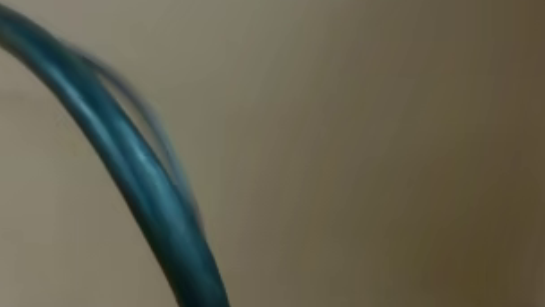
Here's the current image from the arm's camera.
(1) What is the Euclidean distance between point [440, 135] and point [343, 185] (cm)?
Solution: The distance is about 8.1 cm.
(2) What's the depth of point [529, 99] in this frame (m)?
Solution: Approximately 0.449 m.
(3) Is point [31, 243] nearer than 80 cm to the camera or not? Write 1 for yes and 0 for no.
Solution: 1
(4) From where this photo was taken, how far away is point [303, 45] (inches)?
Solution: About 13.9 in from the camera.
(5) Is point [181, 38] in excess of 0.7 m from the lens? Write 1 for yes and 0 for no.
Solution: 0
